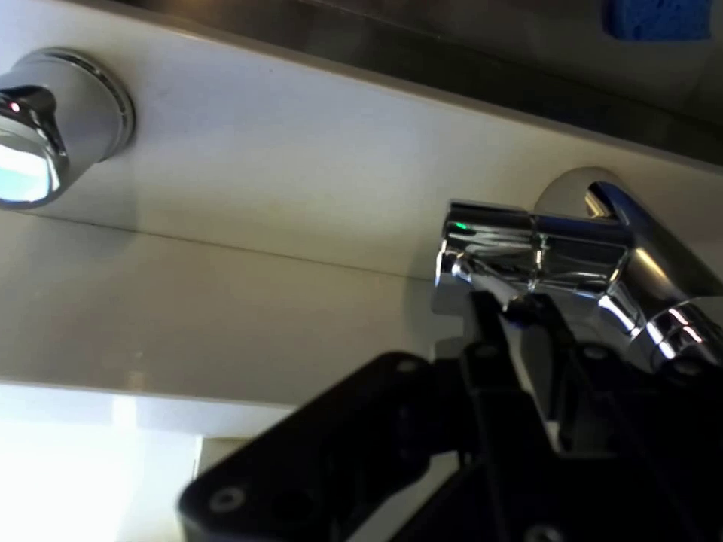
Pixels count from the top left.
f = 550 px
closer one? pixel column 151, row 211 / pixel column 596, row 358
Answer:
Pixel column 596, row 358 is closer.
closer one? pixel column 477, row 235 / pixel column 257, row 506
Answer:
Pixel column 257, row 506 is closer.
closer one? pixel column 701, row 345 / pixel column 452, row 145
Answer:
Pixel column 701, row 345 is closer.
